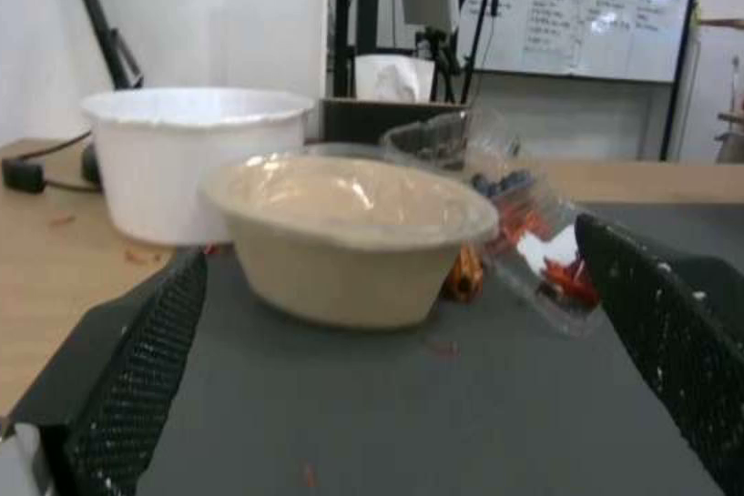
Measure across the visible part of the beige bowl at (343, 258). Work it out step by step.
True span: about 12.4 cm
Endpoints: (336, 324), (355, 158)
Apparent span = sqrt((355 - 336)^2 + (324 - 158)^2) = 167 px
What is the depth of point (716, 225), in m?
0.54
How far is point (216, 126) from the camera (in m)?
0.36
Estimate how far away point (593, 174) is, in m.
0.75
